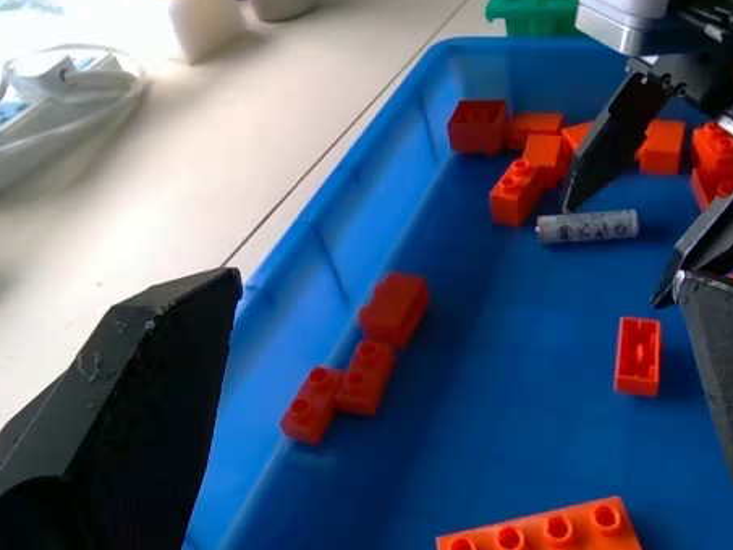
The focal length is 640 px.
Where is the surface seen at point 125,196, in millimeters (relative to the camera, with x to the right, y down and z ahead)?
(-151, -49, 406)

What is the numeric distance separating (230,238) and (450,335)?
143mm

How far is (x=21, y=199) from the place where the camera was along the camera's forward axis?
427 mm

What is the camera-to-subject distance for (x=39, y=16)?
0.471m

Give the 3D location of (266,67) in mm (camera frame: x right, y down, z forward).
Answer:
(-80, -166, 507)

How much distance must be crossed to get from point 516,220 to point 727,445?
0.729 ft

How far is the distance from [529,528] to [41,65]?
0.451 m

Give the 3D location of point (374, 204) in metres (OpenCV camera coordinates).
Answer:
(0.003, -0.032, 0.292)

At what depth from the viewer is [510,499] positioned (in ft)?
0.686

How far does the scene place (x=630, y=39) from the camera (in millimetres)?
184

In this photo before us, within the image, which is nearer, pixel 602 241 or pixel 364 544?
pixel 364 544

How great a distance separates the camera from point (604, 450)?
214 mm

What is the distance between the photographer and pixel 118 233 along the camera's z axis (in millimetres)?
377

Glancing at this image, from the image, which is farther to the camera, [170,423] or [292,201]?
[292,201]

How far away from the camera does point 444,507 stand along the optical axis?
21.2 cm

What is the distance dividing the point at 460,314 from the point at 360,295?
4.5 centimetres

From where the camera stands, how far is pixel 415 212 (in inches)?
12.78

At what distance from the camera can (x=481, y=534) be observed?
0.192 metres

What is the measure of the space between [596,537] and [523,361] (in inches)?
3.03

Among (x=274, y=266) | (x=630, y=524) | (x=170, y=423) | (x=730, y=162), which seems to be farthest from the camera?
(x=730, y=162)

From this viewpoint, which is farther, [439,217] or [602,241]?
[439,217]

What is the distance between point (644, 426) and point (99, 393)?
20.0cm

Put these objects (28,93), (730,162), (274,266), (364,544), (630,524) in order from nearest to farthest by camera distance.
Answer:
(630,524), (364,544), (274,266), (730,162), (28,93)
